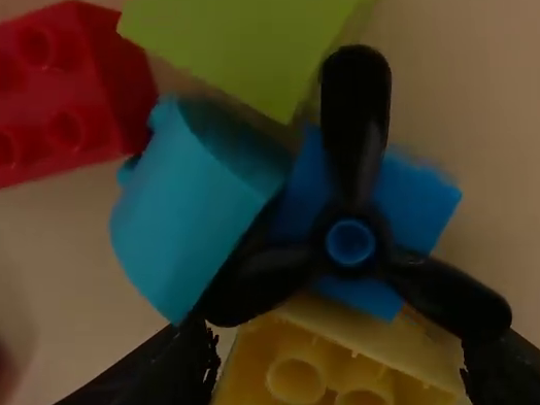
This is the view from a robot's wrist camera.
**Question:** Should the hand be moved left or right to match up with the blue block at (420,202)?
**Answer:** right

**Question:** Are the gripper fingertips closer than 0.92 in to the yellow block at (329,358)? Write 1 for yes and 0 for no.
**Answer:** 1

